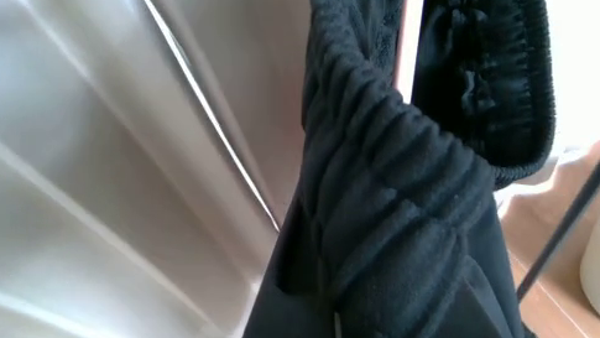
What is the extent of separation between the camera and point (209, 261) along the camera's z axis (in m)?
0.78

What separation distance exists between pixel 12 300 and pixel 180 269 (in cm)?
24.3

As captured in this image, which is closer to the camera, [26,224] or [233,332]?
[26,224]

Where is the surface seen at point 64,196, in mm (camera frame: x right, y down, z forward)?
(-297, 35, 523)

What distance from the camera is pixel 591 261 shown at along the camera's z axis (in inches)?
37.41

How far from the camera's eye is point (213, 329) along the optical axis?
3.089 ft

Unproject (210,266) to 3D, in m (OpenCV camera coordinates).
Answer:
(-0.172, 0.191, 0.786)

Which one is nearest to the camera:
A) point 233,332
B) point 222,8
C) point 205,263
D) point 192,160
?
point 222,8

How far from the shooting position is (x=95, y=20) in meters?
0.41

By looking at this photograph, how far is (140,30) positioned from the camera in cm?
43.5

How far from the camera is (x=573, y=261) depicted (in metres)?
1.14

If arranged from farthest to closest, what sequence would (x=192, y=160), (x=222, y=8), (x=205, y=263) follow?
(x=205, y=263) > (x=192, y=160) > (x=222, y=8)

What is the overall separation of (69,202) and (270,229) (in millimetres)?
355

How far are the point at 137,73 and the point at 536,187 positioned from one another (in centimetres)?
129.0

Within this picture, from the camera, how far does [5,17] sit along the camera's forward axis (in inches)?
15.09

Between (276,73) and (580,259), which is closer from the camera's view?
(276,73)

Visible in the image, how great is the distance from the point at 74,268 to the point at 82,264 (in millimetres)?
11

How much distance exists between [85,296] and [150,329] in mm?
194

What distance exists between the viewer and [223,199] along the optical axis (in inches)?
26.39

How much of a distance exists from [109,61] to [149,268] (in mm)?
368

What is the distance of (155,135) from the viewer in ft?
1.77

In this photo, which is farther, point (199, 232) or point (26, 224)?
point (199, 232)

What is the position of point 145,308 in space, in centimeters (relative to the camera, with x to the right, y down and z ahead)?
(-28.7, 26.2, 75.2)
